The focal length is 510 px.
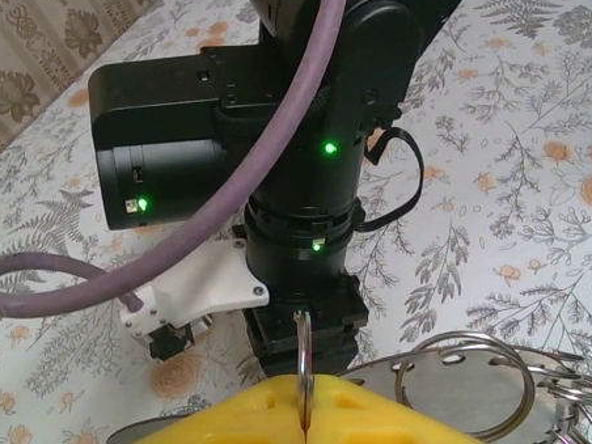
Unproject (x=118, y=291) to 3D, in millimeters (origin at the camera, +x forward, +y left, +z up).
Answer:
(141, 49, -19)

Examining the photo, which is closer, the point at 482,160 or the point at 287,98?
the point at 287,98

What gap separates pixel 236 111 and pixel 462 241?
0.258 metres

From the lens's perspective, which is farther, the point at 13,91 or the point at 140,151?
the point at 13,91

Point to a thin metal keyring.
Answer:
(303,347)

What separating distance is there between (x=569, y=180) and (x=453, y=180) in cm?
8.9

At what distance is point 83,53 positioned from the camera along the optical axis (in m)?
0.749

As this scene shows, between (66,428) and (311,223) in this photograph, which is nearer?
(311,223)

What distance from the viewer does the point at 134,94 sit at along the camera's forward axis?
196 millimetres

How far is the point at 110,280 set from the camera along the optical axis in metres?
0.140

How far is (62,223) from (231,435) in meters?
0.507

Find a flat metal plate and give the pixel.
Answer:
(476, 387)

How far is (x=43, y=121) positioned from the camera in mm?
653

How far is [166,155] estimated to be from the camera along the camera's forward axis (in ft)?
0.670

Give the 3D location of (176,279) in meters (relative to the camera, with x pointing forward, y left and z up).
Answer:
(0.271, 0.064, -0.030)

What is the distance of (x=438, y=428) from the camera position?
0.071m

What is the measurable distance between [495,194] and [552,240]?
0.194 ft

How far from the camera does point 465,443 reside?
0.222 ft

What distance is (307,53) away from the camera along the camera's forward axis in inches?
6.35
